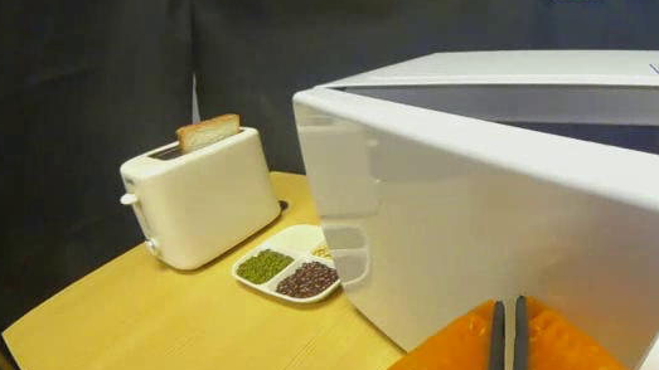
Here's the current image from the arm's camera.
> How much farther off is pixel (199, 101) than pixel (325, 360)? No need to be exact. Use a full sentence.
Taking pixel (325, 360) as the reference, pixel (199, 101) is farther away by 66 cm.
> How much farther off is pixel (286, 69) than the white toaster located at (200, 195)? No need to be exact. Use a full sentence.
Taking the white toaster located at (200, 195) as the reference, pixel (286, 69) is farther away by 30 cm.
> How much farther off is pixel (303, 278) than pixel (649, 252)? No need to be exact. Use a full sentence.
Taking pixel (649, 252) as the reference, pixel (303, 278) is farther away by 41 cm.
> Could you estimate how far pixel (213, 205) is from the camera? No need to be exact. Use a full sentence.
Pixel (213, 205) is at a depth of 57 cm.
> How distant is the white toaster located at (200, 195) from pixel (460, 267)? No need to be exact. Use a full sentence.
distance from pixel (460, 267) to the white toaster located at (200, 195) is roughly 44 cm
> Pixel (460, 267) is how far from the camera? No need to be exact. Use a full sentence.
Relative to the camera, pixel (460, 267) sits at a depth of 17 cm.
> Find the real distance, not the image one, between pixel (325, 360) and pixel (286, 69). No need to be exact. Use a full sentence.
The 3D distance between pixel (325, 360) and pixel (286, 69) comes to 67 cm.
